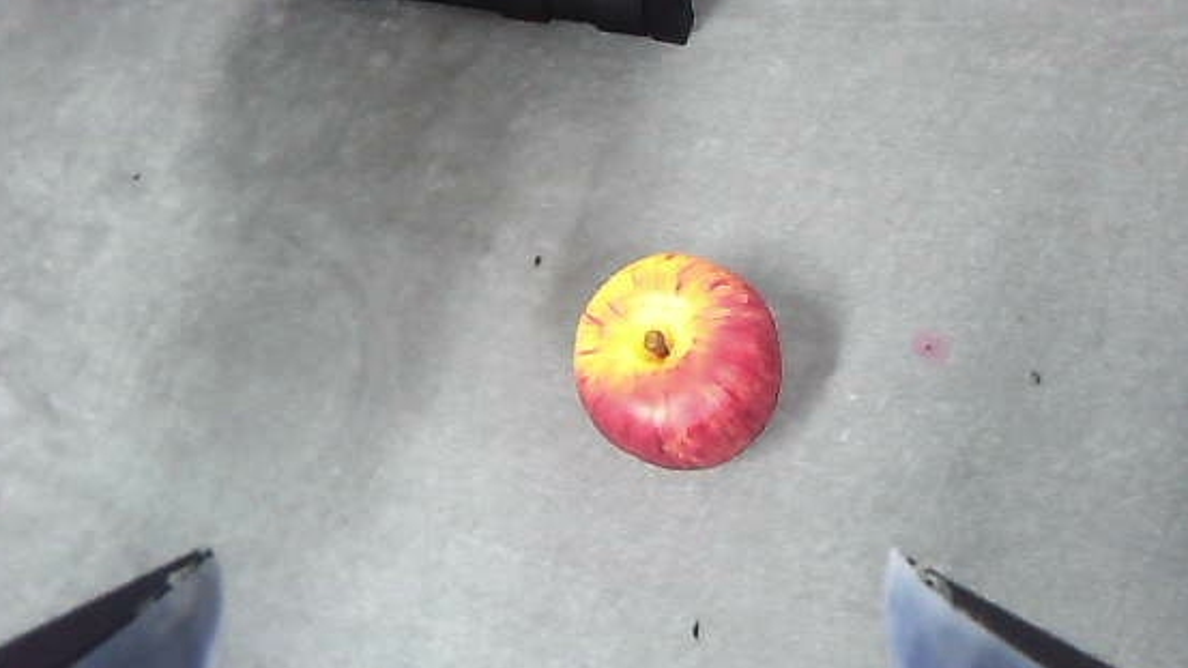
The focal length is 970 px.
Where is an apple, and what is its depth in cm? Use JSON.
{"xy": [679, 357], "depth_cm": 31.3}
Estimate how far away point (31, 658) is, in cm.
8.0
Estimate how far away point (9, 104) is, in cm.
51.6
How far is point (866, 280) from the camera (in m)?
0.369
